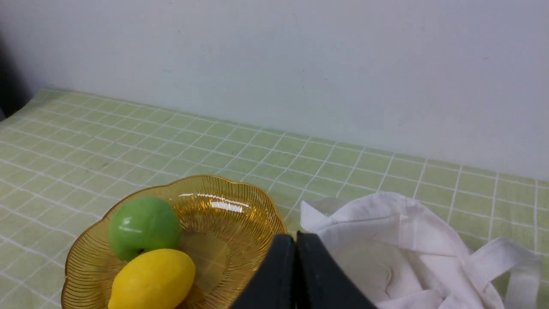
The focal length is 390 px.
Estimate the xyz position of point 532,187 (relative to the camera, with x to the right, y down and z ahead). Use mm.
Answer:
(353, 36, 554)

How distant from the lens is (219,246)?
1.633ft

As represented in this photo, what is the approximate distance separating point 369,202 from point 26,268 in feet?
1.48

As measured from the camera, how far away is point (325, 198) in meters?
0.56

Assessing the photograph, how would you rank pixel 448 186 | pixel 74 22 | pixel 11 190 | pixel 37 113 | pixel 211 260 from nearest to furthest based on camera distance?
pixel 211 260 < pixel 448 186 < pixel 11 190 < pixel 74 22 < pixel 37 113

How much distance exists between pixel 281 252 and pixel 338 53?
20.49 inches

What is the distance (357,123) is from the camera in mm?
644

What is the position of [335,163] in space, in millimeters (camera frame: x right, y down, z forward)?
(86, 3, 635)

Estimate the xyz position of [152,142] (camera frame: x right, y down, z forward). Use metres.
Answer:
(-0.254, -0.038, 0.761)

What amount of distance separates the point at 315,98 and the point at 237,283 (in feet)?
1.10

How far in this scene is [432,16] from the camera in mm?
493

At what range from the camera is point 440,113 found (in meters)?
0.57

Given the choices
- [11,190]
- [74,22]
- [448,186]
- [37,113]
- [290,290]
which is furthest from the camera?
[37,113]

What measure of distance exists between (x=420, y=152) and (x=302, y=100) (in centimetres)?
21.1

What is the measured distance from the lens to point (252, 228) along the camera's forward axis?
0.49 meters

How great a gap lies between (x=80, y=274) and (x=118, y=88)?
0.53 metres

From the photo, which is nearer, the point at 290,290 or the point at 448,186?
the point at 290,290

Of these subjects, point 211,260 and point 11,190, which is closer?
point 211,260

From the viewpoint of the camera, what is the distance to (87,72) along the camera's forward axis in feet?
2.89

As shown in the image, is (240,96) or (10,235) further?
(240,96)

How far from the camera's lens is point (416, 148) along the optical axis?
62.4cm

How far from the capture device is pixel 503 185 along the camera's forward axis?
562 mm

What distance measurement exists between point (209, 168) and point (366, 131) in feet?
0.89
